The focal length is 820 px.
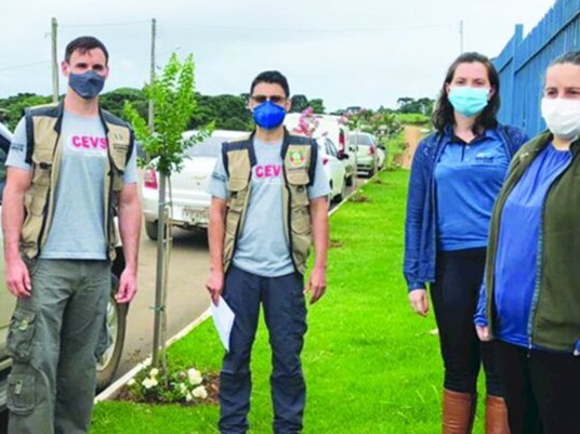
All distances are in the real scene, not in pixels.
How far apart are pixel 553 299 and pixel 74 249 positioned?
210cm

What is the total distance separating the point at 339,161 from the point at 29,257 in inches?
611

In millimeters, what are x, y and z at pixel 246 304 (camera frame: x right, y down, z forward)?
(-222, 440, 4101)

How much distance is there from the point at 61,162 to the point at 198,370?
2.31 m

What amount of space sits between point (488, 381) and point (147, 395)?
7.73 ft

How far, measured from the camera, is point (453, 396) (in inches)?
149

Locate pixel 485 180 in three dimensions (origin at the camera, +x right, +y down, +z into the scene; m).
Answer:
(0.83, -0.16, 3.61)

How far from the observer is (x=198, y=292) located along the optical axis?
29.5 feet

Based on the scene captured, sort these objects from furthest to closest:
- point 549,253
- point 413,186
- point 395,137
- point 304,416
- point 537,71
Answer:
point 395,137 > point 537,71 > point 304,416 > point 413,186 > point 549,253

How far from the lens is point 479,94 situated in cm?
359

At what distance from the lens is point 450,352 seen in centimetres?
374

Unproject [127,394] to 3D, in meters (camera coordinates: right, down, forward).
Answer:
(-1.05, 1.15, 5.20)

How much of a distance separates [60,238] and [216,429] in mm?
1581

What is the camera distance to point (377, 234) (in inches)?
514

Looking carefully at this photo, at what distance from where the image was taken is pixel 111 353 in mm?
5338

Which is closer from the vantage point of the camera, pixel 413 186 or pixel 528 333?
pixel 528 333

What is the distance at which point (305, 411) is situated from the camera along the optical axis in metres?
4.89

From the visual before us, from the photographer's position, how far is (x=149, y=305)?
26.6ft

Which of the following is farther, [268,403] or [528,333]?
[268,403]

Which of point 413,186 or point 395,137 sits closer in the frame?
point 413,186

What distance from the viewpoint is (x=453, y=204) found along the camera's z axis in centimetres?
364

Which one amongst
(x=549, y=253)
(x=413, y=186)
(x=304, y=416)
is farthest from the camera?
(x=304, y=416)

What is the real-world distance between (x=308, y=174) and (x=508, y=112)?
15.6 ft
